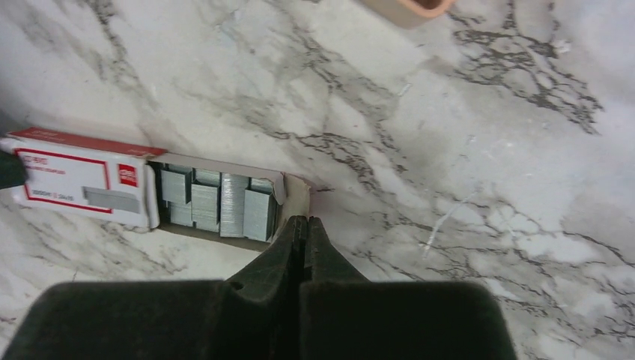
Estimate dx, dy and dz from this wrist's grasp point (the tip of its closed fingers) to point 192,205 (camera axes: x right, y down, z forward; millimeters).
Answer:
(-56, -7, 5)

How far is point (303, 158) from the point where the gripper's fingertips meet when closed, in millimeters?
30

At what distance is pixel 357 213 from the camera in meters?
0.16

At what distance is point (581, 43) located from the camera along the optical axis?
0.12 metres

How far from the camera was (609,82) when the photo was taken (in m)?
0.12

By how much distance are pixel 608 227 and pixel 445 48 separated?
4.32 inches

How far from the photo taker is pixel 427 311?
0.03m

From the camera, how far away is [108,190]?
15.0cm

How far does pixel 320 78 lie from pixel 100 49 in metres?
0.10

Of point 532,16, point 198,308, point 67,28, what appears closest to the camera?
point 198,308

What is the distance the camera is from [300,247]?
0.10 m

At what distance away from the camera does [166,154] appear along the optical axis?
0.506ft

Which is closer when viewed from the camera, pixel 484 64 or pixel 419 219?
pixel 484 64

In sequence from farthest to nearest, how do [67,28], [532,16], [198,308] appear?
[67,28] → [532,16] → [198,308]

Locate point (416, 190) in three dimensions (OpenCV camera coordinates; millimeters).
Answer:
(44, 4, 149)

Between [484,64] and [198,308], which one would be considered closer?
[198,308]

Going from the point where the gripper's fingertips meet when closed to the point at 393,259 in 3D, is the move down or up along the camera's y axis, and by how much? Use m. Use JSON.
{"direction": "down", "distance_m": 0.020}

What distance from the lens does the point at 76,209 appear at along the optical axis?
157 millimetres

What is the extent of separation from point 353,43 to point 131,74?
100 mm

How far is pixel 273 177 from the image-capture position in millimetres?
148

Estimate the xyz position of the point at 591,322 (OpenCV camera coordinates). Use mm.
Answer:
(137, 71, 162)

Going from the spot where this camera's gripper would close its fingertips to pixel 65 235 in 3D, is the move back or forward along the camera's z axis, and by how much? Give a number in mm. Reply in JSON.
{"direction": "forward", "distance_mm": 34}

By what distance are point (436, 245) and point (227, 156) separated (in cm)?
10.9

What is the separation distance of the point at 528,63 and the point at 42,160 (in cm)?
21.3

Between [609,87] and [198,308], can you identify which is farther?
[609,87]

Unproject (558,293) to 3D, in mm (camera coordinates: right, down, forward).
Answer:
(118, 55, 159)

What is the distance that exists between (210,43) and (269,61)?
0.086 ft
